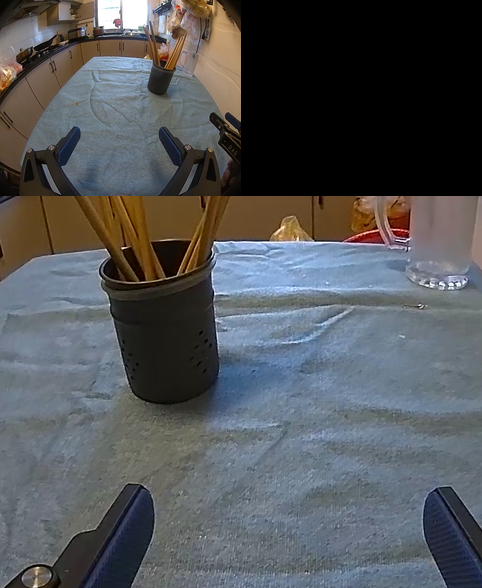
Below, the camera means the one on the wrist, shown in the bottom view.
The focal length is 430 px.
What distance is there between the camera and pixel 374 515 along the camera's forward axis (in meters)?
0.220

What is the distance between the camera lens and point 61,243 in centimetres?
158.7

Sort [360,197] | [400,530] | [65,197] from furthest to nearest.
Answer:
[65,197]
[360,197]
[400,530]

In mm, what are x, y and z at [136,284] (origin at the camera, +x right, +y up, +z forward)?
(-66, 66, 253)

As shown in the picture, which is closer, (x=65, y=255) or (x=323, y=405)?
(x=323, y=405)

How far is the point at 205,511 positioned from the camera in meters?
0.235

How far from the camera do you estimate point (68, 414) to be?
313 mm

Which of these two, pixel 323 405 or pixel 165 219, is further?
pixel 165 219

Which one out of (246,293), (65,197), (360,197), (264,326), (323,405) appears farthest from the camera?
(65,197)

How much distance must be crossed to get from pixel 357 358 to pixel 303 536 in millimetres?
175

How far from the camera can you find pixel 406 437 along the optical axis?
26.4 centimetres

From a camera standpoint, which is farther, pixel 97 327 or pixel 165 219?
pixel 165 219

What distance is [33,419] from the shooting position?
311 millimetres

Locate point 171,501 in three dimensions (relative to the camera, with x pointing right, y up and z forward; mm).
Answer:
(-42, -64, 242)

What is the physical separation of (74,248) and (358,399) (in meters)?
1.628

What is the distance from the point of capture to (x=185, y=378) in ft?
1.003

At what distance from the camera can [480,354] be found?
1.082 ft

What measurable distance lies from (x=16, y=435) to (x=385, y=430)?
27.4cm

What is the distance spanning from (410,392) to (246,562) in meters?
0.178

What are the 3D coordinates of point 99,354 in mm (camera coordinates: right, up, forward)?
(-132, 33, 378)

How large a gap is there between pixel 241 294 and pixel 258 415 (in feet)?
0.641

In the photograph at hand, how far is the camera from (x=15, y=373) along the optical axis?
0.366 m

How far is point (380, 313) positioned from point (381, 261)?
0.505ft
